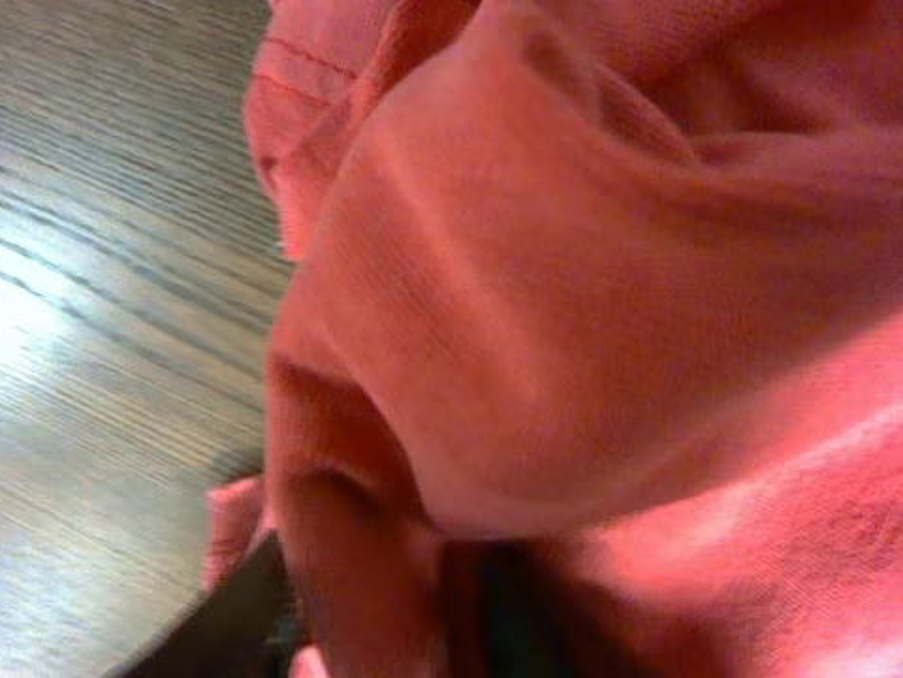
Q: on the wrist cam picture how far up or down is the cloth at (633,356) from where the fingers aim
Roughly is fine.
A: up by 4 centimeters
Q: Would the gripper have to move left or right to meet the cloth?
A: right
